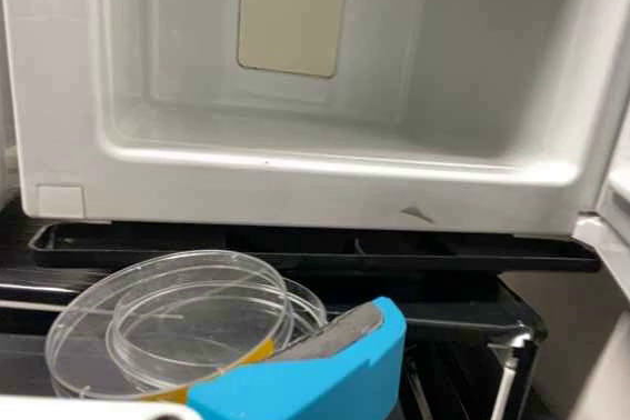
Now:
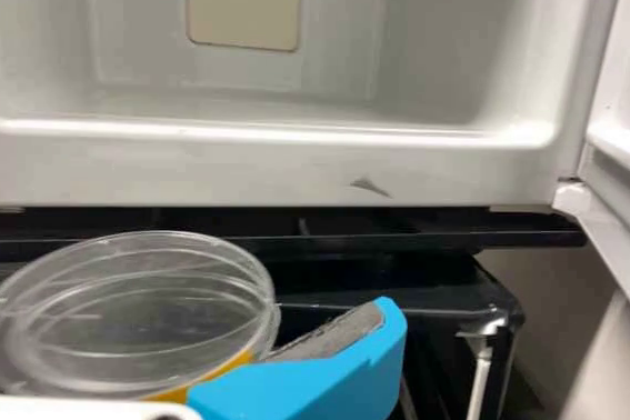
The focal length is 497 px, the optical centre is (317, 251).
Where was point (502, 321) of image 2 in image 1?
[528, 336]
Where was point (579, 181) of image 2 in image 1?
[597, 216]
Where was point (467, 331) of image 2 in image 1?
[496, 343]
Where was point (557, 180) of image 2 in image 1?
[577, 213]
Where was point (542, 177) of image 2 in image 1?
[564, 210]
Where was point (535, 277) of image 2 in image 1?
[548, 296]
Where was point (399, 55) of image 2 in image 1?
[429, 85]
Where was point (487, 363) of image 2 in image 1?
[512, 372]
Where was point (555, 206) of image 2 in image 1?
[575, 236]
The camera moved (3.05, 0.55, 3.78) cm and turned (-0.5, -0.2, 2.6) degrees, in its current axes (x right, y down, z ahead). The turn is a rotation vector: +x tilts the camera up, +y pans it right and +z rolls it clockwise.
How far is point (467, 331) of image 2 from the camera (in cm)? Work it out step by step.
In image 1: (496, 343)
Lens distortion: small
With the camera's turn undone = (496, 343) rotated by (0.5, 0.2, -2.6) degrees = (502, 330)
Shift in x = 502 - 467 = 35 px
Pixels from centre = 502 - 317 = 185 px
Depth = (focal length * move right - pixels from centre * move ahead) / shift = (497 * 3.05 - 185 * 3.78) / 35 = (1515.85 - 699.3) / 35 = 816.55 / 35 = 23.3 cm
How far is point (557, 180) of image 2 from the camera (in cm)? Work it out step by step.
In image 1: (577, 213)
Lens distortion: small
With the camera's turn undone = (577, 213) rotated by (0.5, 0.2, -2.6) degrees = (577, 197)
Shift in x = 577 - 557 = 20 px
Pixels from centre = 577 - 317 = 260 px
Depth = (focal length * move right - pixels from centre * move ahead) / shift = (497 * 3.05 - 260 * 3.78) / 20 = (1515.85 - 982.8) / 20 = 533.05 / 20 = 26.7 cm
